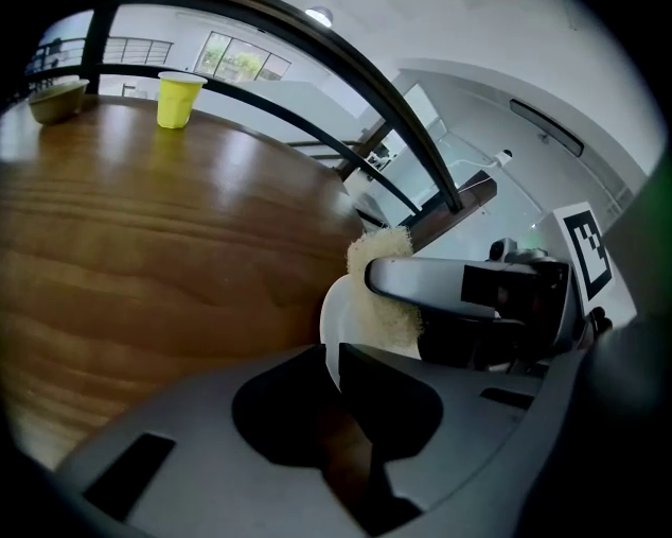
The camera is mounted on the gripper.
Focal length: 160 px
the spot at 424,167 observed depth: 52.9cm
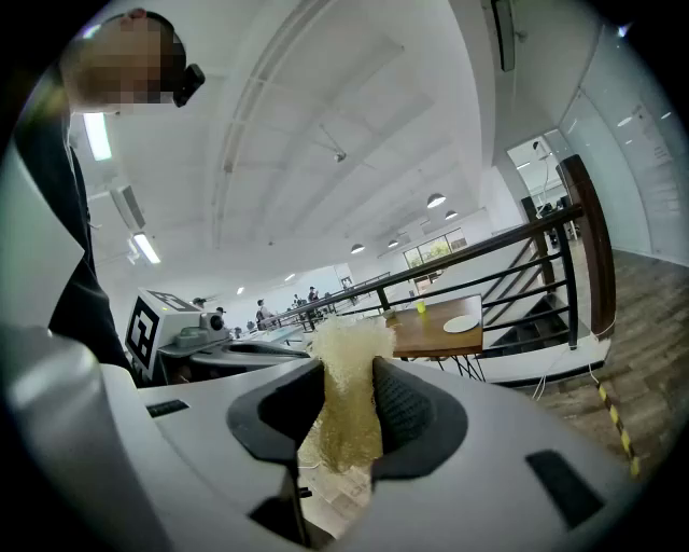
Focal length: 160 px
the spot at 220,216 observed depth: 289.5cm
